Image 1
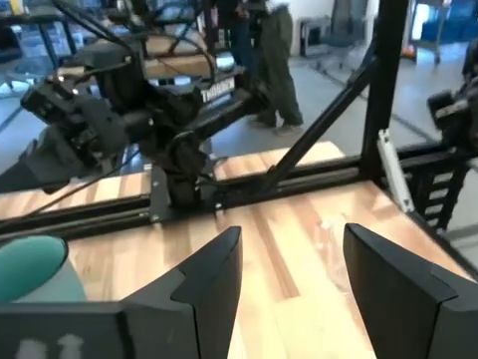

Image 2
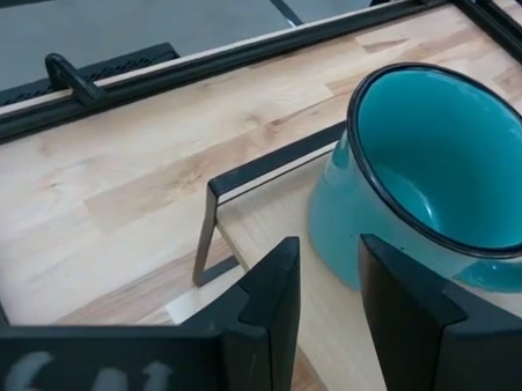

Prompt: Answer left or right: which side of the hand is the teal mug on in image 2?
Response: Right

